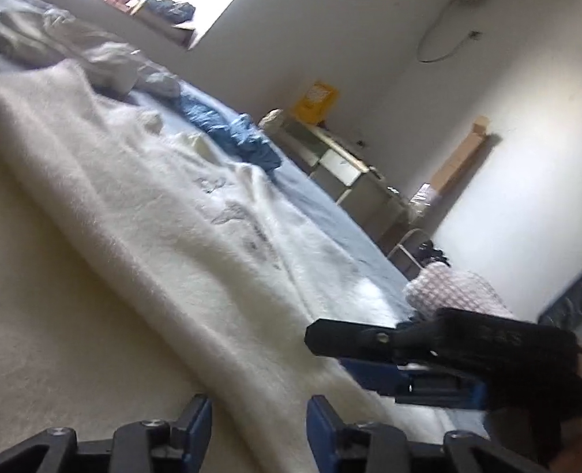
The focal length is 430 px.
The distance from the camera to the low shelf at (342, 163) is 2.16 m.
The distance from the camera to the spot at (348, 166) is 2.13 m.
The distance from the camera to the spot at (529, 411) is 0.18 m.
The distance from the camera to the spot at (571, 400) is 0.17 m.
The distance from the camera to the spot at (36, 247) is 0.18 m.
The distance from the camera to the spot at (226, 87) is 2.31 m.
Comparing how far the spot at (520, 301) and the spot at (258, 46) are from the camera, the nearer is the spot at (520, 301).
